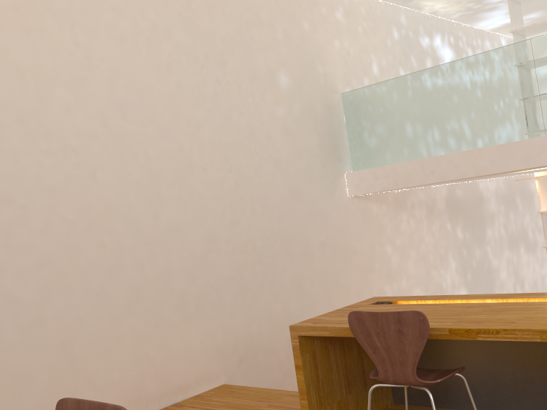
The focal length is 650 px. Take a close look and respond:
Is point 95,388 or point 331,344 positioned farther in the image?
point 95,388

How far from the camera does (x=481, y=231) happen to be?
8.07 meters

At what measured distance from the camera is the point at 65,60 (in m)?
4.04

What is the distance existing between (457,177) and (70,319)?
3231 millimetres

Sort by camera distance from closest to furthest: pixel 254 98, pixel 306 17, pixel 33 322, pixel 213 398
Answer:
1. pixel 33 322
2. pixel 213 398
3. pixel 254 98
4. pixel 306 17

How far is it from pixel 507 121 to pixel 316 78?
1.75 meters

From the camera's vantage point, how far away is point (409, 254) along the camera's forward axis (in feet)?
22.2

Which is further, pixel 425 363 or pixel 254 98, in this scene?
pixel 254 98

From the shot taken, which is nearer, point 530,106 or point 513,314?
point 513,314

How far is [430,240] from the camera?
7115mm

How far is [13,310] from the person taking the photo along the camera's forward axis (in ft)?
11.9

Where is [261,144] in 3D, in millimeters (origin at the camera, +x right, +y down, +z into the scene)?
(-98, -499, 5285)

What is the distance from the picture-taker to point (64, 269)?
3.87 metres

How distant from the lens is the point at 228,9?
5.18 meters

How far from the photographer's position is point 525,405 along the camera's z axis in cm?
317

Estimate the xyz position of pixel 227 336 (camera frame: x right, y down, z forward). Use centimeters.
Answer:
(-34, 97, 477)

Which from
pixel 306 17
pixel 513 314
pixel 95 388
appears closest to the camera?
pixel 513 314

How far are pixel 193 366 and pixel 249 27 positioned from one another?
2747 mm

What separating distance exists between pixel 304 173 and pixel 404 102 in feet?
3.61

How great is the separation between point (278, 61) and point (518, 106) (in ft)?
6.60

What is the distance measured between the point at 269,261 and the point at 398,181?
142 cm

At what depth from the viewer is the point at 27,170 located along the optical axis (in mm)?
3772

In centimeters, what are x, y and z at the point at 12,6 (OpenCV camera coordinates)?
(-156, -118, 382)
